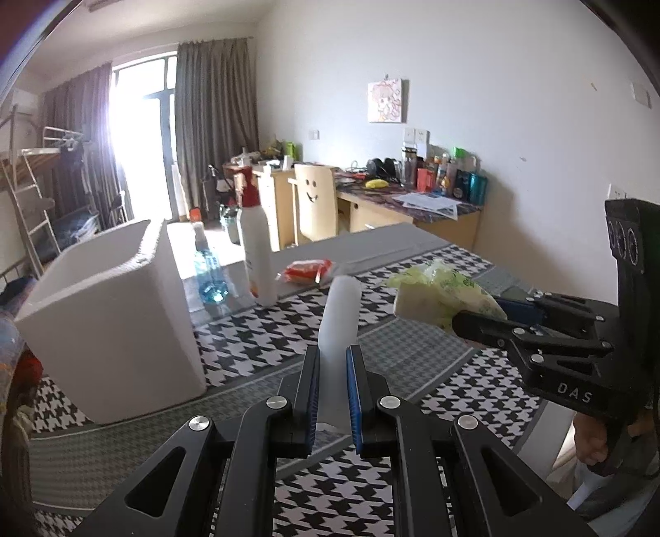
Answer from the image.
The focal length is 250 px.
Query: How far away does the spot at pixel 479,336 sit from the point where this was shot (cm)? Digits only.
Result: 14.0
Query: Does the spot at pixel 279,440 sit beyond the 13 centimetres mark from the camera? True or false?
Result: False.
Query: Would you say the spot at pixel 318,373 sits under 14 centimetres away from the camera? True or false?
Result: True.
